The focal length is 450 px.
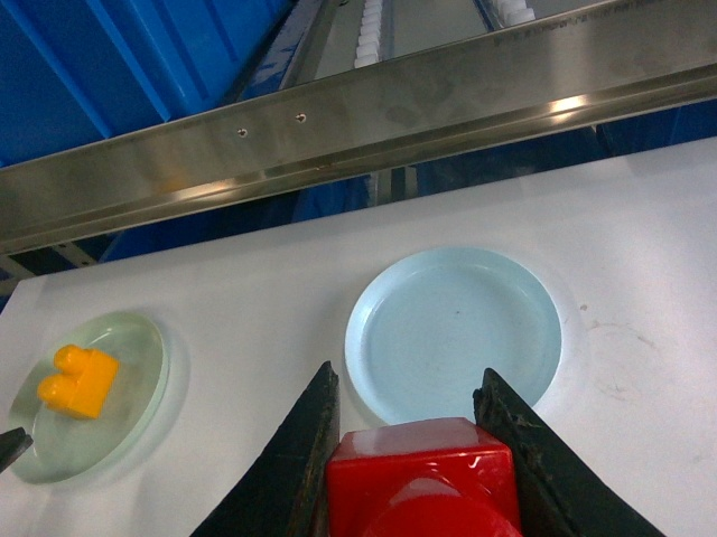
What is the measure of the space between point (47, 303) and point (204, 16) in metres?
0.426

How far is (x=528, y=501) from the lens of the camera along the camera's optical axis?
71mm

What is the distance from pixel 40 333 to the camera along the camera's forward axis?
56.2cm

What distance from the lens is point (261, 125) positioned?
39.3cm

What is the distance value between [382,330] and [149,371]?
25.3 centimetres

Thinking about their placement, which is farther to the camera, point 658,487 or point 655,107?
point 655,107

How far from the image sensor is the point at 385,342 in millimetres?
409

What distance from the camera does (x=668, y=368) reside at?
1.101 feet

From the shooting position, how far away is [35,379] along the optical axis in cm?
49.2

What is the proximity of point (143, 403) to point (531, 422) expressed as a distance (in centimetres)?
45.9

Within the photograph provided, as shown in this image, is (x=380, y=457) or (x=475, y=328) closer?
(x=380, y=457)

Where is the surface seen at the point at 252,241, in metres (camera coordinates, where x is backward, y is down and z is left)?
(-0.549, -0.045, 0.139)

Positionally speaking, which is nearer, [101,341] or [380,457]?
[380,457]

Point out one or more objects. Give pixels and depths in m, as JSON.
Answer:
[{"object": "light blue plate", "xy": [454, 329], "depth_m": 0.399}, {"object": "red brick", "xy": [425, 482], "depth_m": 0.070}]

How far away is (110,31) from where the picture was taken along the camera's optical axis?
34.8 centimetres

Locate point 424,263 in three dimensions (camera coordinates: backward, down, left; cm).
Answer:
(-43.9, -1.4, -5.7)

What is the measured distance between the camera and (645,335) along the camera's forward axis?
354 millimetres

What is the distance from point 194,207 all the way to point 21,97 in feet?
0.546
